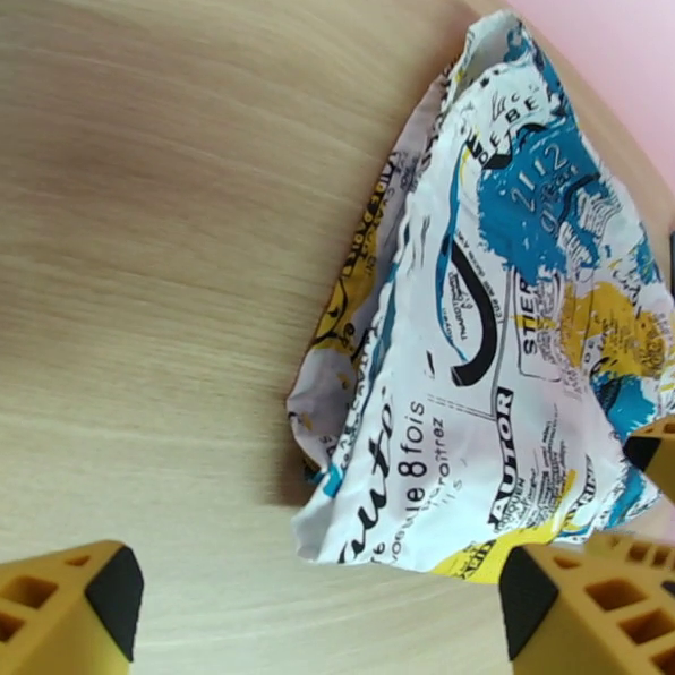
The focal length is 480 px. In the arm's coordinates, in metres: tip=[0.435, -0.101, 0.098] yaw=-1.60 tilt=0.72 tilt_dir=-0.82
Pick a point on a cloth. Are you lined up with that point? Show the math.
Cloth: at (489, 360)
Spot straight below the gripper: (188, 473)
Offset right in the picture ≈ 0.143 m
Offset up in the picture ≈ 0.039 m
Picture right, in the arm's axes = (cos(yaw), sin(yaw)) = (cos(-1.60), sin(-1.60)) = (-0.029, -1.000)
Picture up, in the arm's axes = (-sin(yaw), cos(yaw)) = (1.000, -0.029)
Move = offset right * picture right + offset up * picture up = 0.143 * (-0.029, -1.000) + 0.039 * (1.000, -0.029) = (0.035, -0.144) m
Target = tip + move = (0.435, -0.101) + (0.035, -0.144) = (0.470, -0.245) m
Length of the move = sqrt(0.035^2 + (-0.144)^2) = 0.148 m
Lined up (within 0.02 m)? 0.148 >= 0.02, so no
